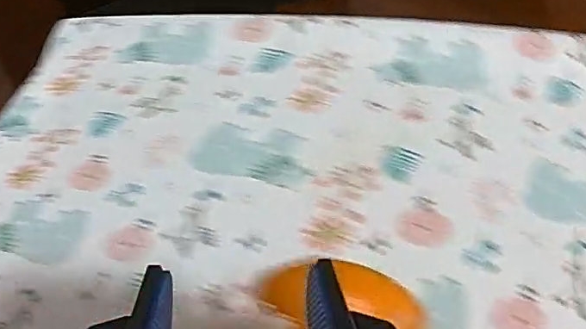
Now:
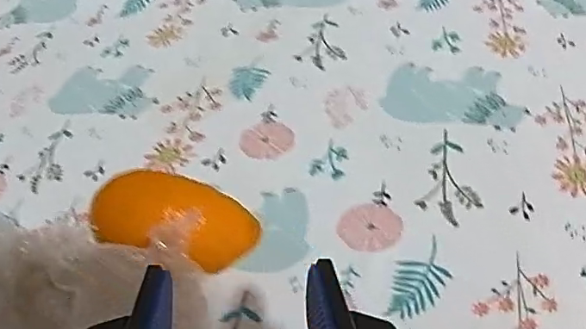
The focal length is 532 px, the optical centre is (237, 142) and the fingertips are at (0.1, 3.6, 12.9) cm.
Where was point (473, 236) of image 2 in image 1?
out of view
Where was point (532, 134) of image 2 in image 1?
out of view
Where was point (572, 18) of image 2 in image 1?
out of view
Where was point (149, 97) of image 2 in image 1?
[299, 167]
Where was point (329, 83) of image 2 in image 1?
[475, 173]
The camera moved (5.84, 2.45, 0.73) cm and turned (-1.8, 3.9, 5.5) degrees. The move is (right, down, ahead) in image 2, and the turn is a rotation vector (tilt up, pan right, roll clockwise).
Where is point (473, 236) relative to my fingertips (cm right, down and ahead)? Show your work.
Same point in image 1: out of view, so can't triangulate
Depth ~ 17.3 cm
Right of the camera ~ 8.3 cm
Down from the camera ~ 3.3 cm
From the fingertips = (right, down, depth) - fingertips = (8.3, 3.3, 17.3) - (0.1, 3.6, 12.9) = (8.2, -0.3, 4.4) cm
Is that point where the fingertips would close? no
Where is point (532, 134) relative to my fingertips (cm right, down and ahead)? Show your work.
Same point in image 1: out of view, so can't triangulate
Depth ~ 19.6 cm
Right of the camera ~ 12.2 cm
Down from the camera ~ -0.3 cm
From the fingertips = (right, down, depth) - fingertips = (12.2, -0.3, 19.6) - (0.1, 3.6, 12.9) = (12.1, -3.9, 6.7) cm
Is that point where the fingertips would close? no
